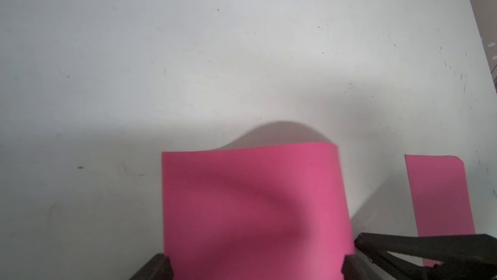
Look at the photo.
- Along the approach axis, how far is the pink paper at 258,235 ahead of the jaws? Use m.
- Around 0.012 meters.
